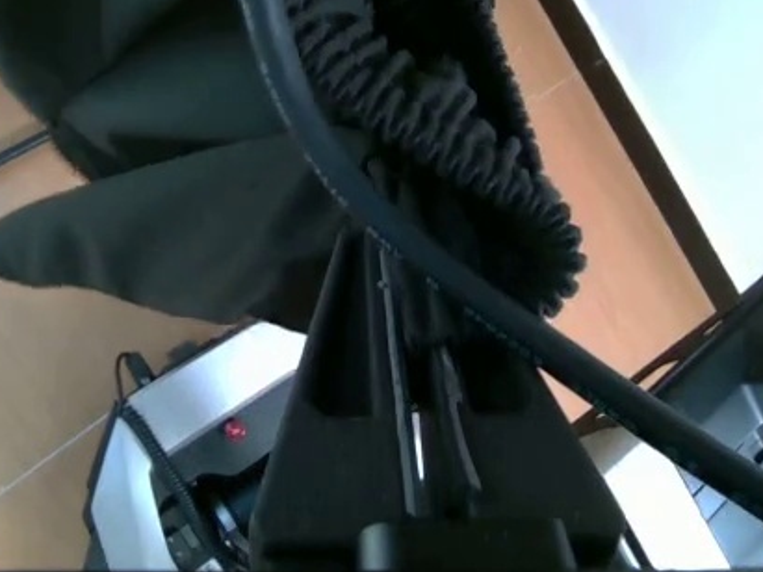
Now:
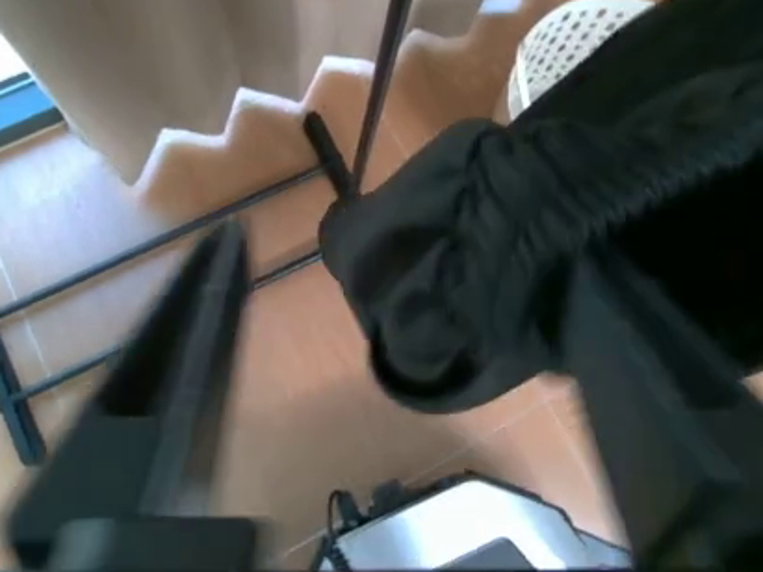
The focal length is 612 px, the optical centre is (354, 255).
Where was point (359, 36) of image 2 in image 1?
out of view
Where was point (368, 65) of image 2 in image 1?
out of view
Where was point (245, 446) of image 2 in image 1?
[22, 331]
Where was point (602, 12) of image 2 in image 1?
out of view
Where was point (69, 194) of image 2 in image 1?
out of view
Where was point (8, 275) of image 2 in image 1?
out of view
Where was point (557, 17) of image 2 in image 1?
out of view
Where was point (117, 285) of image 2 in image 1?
out of view
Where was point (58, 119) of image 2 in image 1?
out of view
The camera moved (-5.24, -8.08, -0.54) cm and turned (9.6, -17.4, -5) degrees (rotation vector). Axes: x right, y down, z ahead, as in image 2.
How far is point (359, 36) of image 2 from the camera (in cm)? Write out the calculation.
In image 1: out of view, so can't triangulate
Depth ~ 123.4 cm
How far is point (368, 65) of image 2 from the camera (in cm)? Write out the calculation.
In image 1: out of view, so can't triangulate
Depth ~ 133.7 cm
